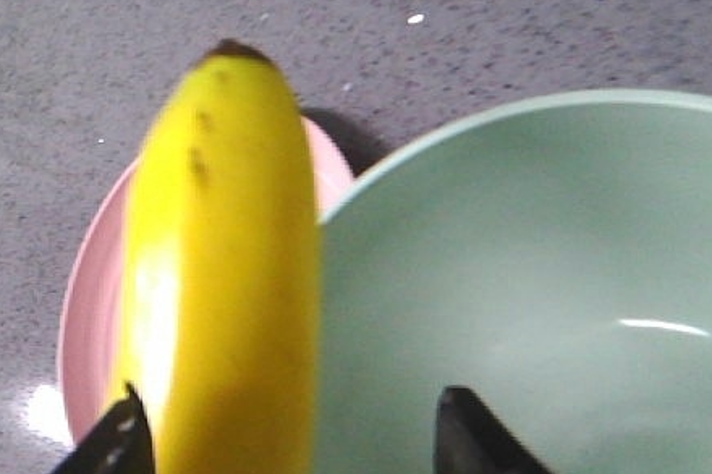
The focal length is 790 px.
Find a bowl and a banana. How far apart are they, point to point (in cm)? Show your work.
Bowl: pixel (575, 258), depth ≈ 23.5 cm
Banana: pixel (219, 308), depth ≈ 11.5 cm
Offset across the image ≈ 9.6 cm
Depth offset = 23.5 − 11.5 = 12.0 cm
Total distance = √(offset across the image² + depth offset²) = √(9.6² + 12.0²) = 15.4 cm
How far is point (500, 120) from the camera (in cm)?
20.1
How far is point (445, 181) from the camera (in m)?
0.218
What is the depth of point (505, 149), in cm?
21.0
